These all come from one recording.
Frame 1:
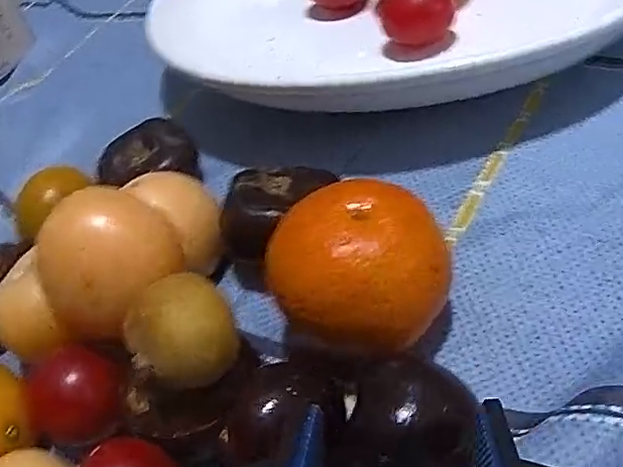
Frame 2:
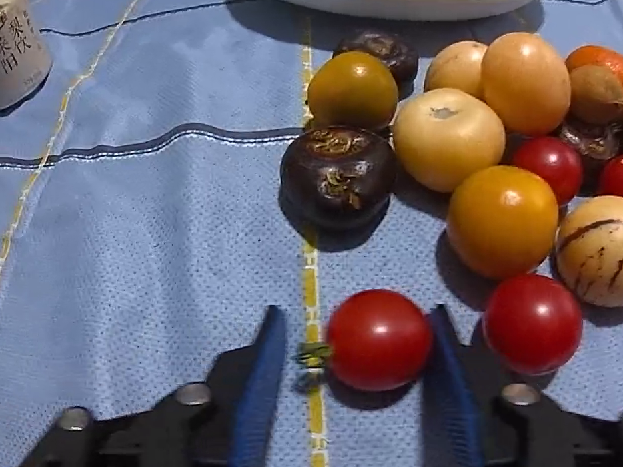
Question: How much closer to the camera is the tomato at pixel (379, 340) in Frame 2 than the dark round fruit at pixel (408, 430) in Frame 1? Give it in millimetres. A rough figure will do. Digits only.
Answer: 23

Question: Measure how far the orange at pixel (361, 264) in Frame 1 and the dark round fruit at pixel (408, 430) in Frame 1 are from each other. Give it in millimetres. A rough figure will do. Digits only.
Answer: 40

